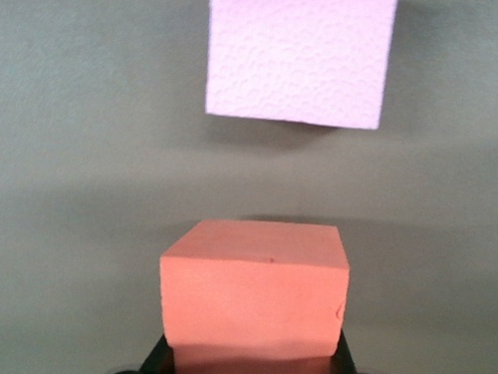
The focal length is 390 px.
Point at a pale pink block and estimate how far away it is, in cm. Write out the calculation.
Pixel: (301, 35)
Opposite edges: (209, 42), (388, 48)
Apparent size = sqrt((388 - 209)^2 + (48 - 42)^2) = 179 px
Real size: about 5.8 cm
Depth = focal length * real size / apparent size = 390 * 5.8 / 179 = 12.6 cm
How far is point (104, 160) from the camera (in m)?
0.199
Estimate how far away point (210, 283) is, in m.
0.120
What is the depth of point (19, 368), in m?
0.237
